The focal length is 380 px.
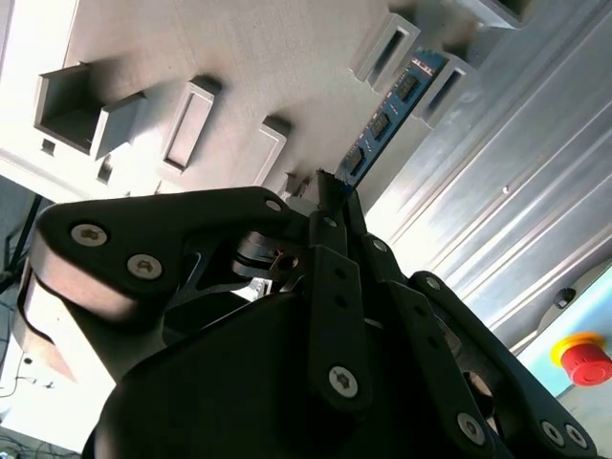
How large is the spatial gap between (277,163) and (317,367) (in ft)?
0.625

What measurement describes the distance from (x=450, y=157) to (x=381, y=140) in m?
0.114

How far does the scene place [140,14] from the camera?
20.5cm

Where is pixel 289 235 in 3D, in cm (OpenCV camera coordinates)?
(-0.5, 0.3, 11.7)

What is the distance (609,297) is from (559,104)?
129 millimetres

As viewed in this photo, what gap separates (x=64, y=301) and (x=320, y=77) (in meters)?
0.183

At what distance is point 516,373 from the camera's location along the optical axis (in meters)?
0.098

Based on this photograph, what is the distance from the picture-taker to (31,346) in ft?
0.293

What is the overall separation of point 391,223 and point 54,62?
9.35 inches

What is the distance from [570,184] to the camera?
0.246 m

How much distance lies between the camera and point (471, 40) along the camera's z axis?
0.664 ft

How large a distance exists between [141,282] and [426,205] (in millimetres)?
221

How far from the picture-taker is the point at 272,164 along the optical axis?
0.766 ft

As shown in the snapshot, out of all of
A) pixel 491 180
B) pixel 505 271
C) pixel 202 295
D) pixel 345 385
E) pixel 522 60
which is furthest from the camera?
pixel 505 271

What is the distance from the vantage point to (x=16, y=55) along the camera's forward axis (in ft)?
0.746

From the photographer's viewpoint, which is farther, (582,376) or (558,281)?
(558,281)

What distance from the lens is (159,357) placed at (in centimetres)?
6.4

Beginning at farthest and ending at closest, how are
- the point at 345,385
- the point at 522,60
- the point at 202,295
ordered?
the point at 522,60 → the point at 202,295 → the point at 345,385

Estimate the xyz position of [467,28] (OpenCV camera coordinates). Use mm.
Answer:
(86, -105, 199)

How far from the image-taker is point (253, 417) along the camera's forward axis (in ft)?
0.201

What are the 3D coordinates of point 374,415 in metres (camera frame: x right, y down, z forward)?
(0.013, 0.036, 0.071)

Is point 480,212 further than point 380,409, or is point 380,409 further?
point 480,212

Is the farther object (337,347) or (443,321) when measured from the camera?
(443,321)
